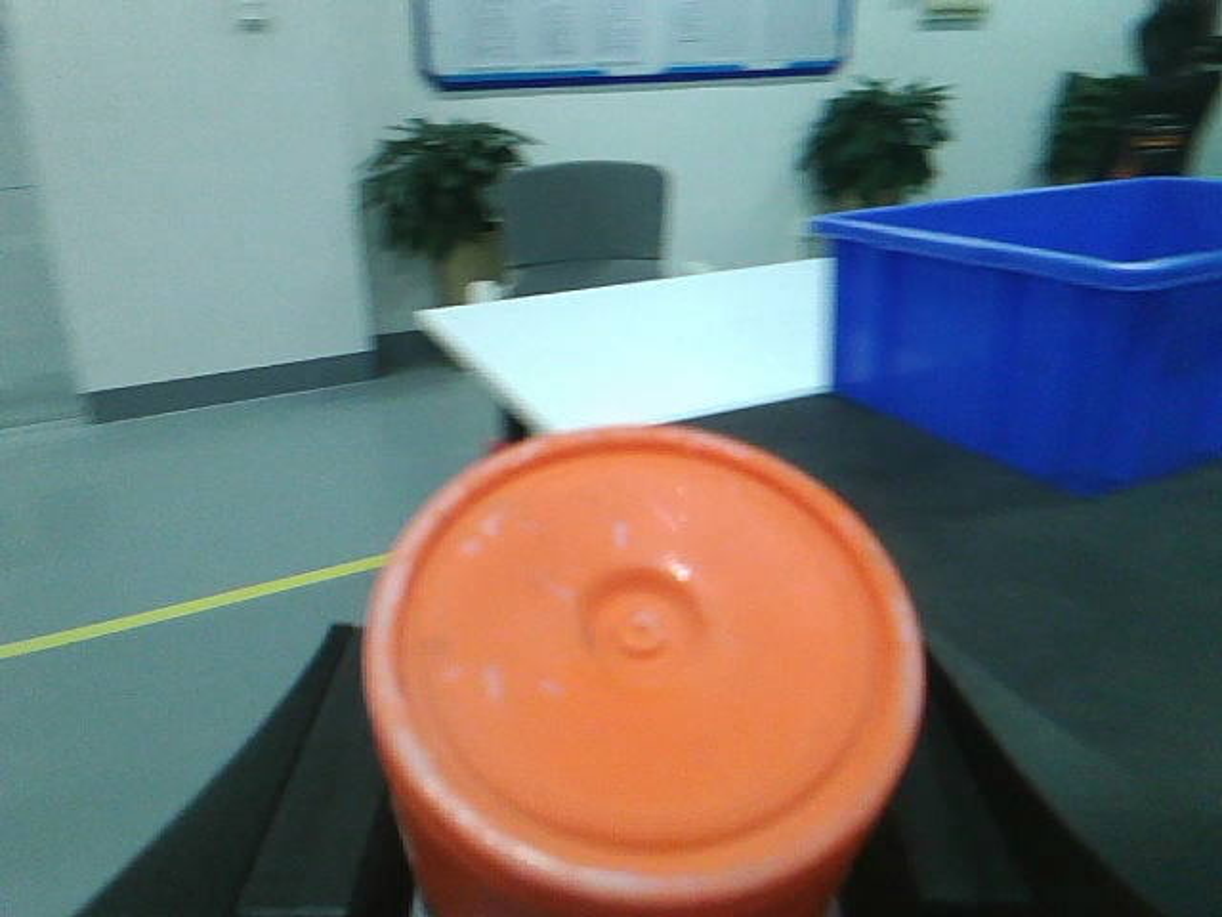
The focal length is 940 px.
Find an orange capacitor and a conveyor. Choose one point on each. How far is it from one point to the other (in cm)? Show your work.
Orange capacitor: pixel (644, 660), depth: about 8.6 cm
Conveyor: pixel (1070, 612), depth: about 57.5 cm
Difference across the image: about 29.0 cm
Depth difference = 57.5 - 8.6 = 48.9 cm
Distance = sqrt(difference across the image^2 + depth difference^2) = sqrt(29.0^2 + 48.9^2) = 56.9 cm
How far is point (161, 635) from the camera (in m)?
2.238
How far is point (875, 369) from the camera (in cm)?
88.5
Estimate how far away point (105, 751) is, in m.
1.847
